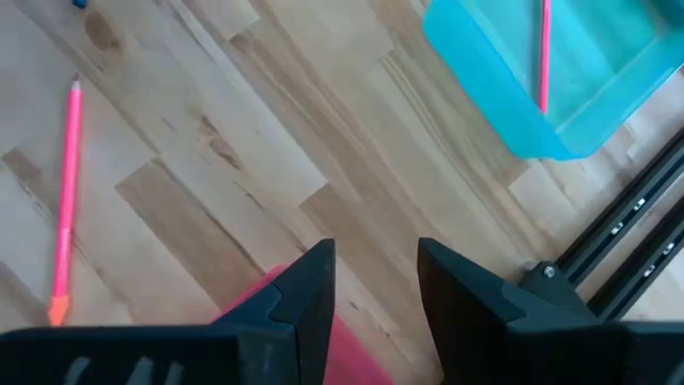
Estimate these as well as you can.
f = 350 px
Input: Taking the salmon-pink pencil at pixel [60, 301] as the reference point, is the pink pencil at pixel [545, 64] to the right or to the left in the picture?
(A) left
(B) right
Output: (B)
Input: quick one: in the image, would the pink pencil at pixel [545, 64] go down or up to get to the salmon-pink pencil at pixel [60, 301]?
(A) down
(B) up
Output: (A)
